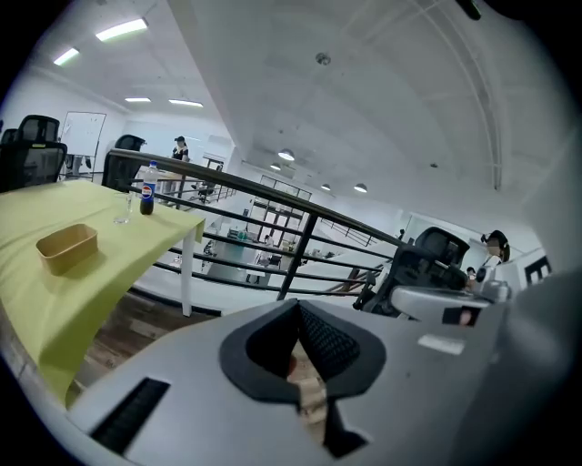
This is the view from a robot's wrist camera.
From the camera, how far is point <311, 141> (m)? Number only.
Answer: 4.08
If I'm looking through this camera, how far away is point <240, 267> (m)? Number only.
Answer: 0.96
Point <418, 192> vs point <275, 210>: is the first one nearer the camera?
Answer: yes
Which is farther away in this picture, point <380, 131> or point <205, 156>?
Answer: point <205, 156>
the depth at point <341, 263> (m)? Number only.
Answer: 1.21
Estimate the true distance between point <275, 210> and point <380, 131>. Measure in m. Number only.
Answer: 5.98
